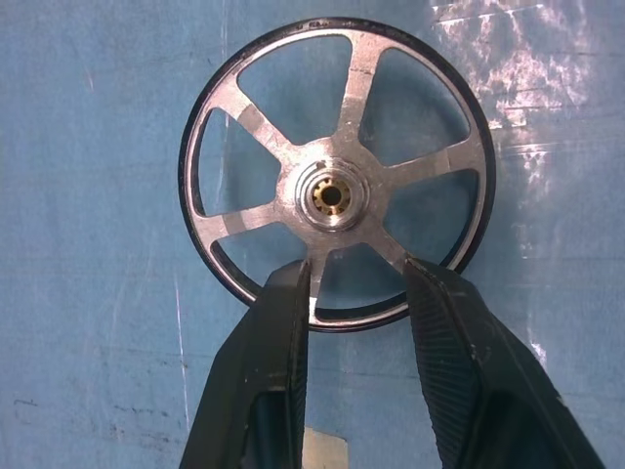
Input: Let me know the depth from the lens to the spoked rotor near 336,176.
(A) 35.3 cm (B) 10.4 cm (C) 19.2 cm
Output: (B) 10.4 cm
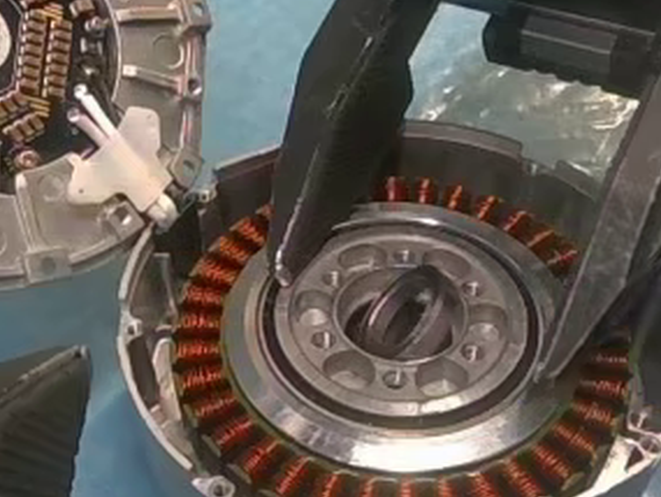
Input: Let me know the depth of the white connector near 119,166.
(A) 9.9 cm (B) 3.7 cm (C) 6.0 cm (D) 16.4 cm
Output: (D) 16.4 cm
